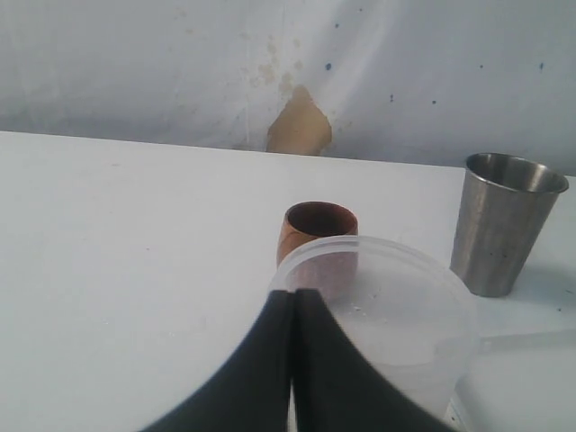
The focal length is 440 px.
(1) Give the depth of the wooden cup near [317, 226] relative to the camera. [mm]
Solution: It's roughly 435 millimeters from the lens.
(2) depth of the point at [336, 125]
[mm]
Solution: It's 775 millimeters away.
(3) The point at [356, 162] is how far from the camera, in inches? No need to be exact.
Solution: It's roughly 29 inches from the lens.
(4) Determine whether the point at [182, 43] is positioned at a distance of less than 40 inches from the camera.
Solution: yes
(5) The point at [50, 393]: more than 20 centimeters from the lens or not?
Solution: yes
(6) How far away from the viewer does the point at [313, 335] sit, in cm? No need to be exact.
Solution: Depth: 9 centimeters.
